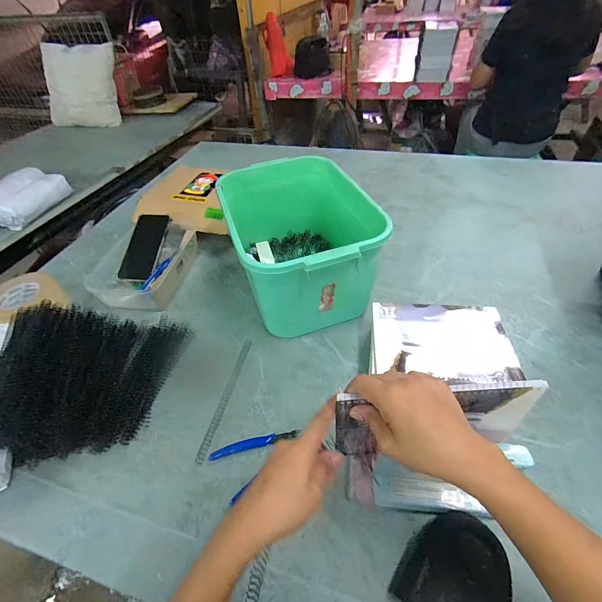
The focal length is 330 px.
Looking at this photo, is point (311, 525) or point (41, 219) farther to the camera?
point (41, 219)

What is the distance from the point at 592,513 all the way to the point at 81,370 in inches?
28.35

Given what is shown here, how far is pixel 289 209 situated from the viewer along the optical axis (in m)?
0.754

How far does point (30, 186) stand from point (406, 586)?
1.620 meters

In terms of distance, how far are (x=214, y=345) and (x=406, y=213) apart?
0.611 metres

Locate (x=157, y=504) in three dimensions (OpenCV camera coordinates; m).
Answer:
(-0.182, 0.259, 0.413)

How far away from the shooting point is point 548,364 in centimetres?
52.4

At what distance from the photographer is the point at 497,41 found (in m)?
1.478

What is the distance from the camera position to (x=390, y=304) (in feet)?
1.820

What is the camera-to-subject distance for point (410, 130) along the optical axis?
222.8 centimetres

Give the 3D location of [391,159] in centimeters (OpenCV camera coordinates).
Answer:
(31.0, -48.7, 112.0)

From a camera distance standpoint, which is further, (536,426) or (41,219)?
(41,219)

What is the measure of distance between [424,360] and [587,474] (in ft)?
0.781

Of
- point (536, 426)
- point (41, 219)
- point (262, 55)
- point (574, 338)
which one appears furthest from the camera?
point (262, 55)

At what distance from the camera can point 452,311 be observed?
1.706 ft

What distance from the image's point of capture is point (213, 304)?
655 mm

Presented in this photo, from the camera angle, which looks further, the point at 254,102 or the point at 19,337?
the point at 254,102

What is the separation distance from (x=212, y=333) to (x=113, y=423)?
206 millimetres

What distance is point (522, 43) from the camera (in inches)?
55.35

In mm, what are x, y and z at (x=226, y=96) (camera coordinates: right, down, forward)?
(-566, -1555, 2469)

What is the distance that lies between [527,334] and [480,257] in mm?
231

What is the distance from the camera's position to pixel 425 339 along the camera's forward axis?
50.0 centimetres

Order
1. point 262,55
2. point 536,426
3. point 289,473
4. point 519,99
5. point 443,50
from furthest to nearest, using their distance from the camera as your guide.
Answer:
1. point 262,55
2. point 443,50
3. point 519,99
4. point 536,426
5. point 289,473
